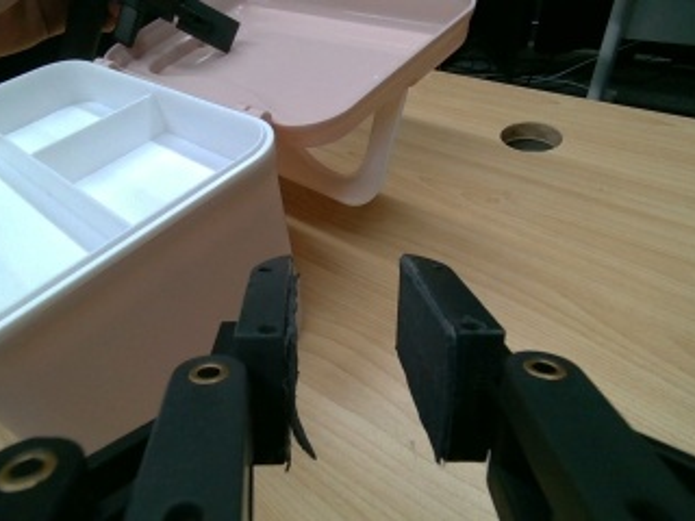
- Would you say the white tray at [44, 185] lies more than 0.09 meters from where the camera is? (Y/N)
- Y.
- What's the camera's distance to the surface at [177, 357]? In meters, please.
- 0.204 meters.
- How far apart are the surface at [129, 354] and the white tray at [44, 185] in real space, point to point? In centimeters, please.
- Somewhere around 9.9 centimeters.
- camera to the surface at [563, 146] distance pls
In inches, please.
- About 16.1 inches.
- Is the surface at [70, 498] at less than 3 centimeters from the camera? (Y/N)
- N.
